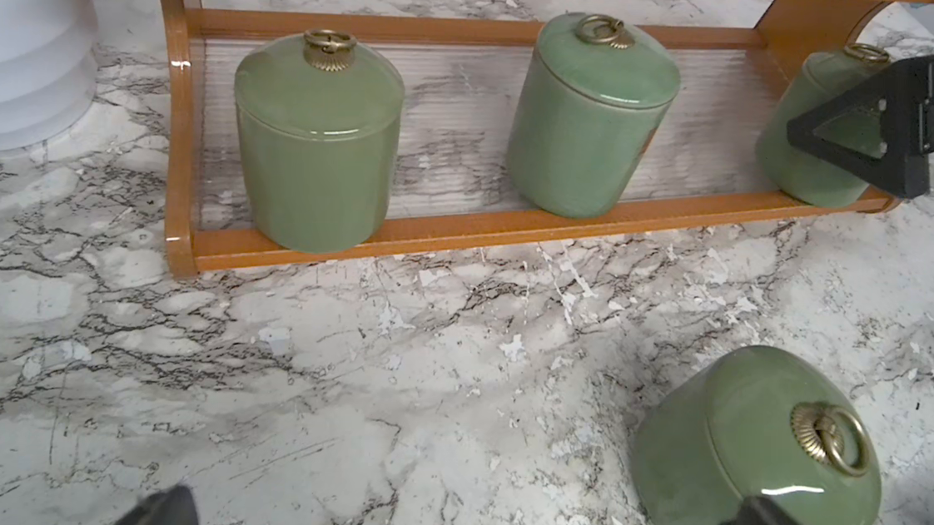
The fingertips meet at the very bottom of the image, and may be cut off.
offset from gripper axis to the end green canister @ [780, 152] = 216mm to the right; 53mm down.
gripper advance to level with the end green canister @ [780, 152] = 280mm.
